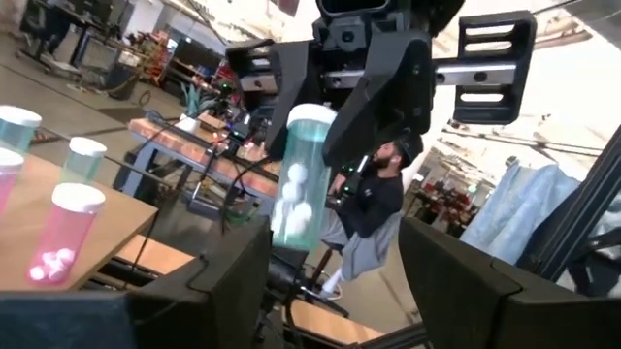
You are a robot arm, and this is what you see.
Operator question: how far should I jog the arm left/right and up/down to center on the pale green medicine bottle near (297, 184) in centimetres?
Answer:
Left by 1.7 centimetres; up by 0.4 centimetres.
I need the approach-axis distance from the fingertips to the pale green medicine bottle near (297, 184). Report lengths in centimetres.
Answer:
3.5 centimetres.
